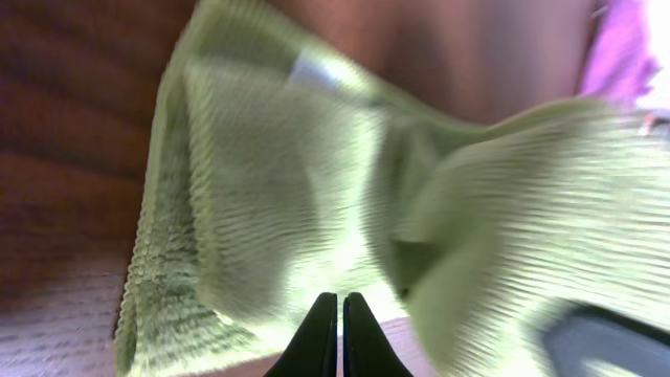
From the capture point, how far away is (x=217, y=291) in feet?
0.371

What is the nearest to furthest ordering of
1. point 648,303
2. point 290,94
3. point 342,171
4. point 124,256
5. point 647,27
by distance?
point 648,303 < point 124,256 < point 290,94 < point 342,171 < point 647,27

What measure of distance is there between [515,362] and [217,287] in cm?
9.2

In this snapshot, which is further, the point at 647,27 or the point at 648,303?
the point at 647,27

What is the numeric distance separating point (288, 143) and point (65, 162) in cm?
6.5

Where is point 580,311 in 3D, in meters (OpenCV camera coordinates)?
(0.058, 0.029, 0.081)

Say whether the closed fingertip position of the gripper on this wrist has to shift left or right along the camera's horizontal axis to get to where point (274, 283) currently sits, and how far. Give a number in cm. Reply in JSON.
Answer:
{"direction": "left", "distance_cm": 2.3}

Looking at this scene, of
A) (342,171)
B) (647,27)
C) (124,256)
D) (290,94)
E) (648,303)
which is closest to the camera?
(648,303)

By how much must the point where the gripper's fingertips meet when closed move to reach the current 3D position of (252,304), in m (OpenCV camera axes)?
(-0.030, 0.008, 0.028)

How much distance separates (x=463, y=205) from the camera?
4.62 inches

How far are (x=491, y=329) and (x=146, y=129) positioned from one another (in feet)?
0.366

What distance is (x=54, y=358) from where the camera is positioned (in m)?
0.089

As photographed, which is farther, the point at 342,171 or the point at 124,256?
the point at 342,171

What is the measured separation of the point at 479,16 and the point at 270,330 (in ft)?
0.696

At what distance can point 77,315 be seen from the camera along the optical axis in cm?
9.0

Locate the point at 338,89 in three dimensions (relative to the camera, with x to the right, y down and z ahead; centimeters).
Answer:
(0.1, -4.0, 13.5)

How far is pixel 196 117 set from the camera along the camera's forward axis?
9.9 centimetres

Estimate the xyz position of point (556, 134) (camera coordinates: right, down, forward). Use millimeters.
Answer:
(56, -14, 87)

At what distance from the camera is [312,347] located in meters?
0.063

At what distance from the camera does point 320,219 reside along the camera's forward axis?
0.456 feet

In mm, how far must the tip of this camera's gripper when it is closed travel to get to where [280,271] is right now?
40

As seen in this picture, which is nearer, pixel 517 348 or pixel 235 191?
pixel 517 348

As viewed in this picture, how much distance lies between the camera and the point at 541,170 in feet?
0.293

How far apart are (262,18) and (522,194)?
9.5 centimetres

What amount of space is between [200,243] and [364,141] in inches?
3.12

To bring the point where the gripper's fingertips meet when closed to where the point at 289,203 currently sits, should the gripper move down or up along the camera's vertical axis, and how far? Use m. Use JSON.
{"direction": "up", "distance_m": 0.028}

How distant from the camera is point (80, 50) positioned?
0.080 m
